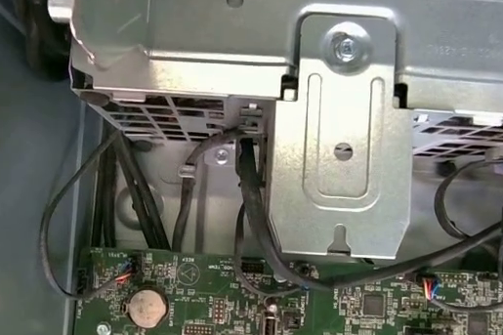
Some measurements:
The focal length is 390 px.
the green motherboard at x=163, y=332 distance to camera (centimetres) = 21.0
range the silver metal bracket at x=341, y=141 to the green motherboard at x=163, y=332 (centimetres) = 14.1
the silver metal bracket at x=341, y=141 length estimate (centimetres) = 7.3
the silver metal bracket at x=341, y=141 width (real) (centimetres) = 4.8
